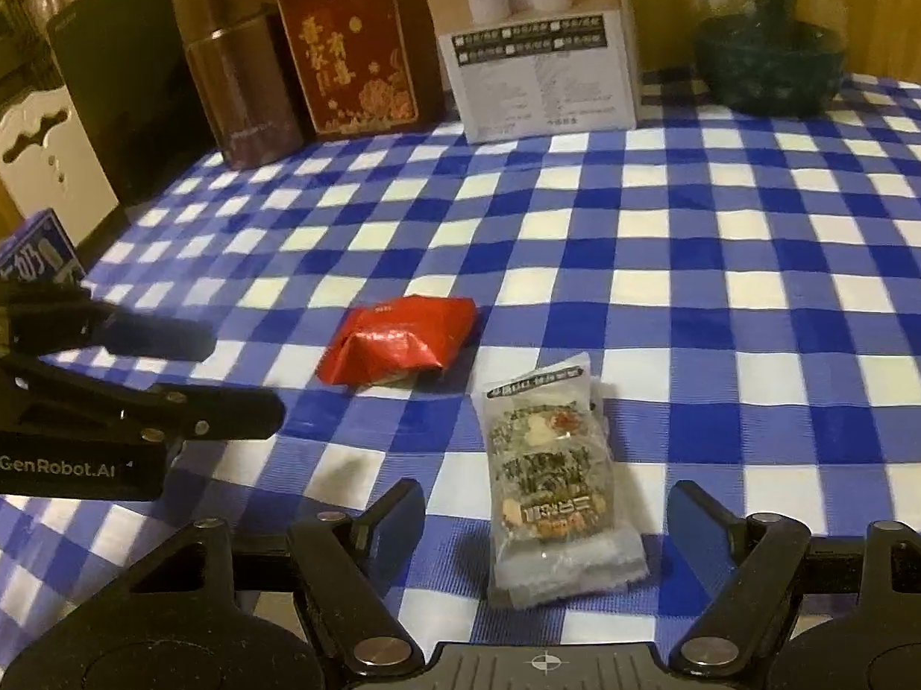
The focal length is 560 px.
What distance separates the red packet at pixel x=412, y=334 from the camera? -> 8.9 inches
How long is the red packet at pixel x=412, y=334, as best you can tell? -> 2.8 inches
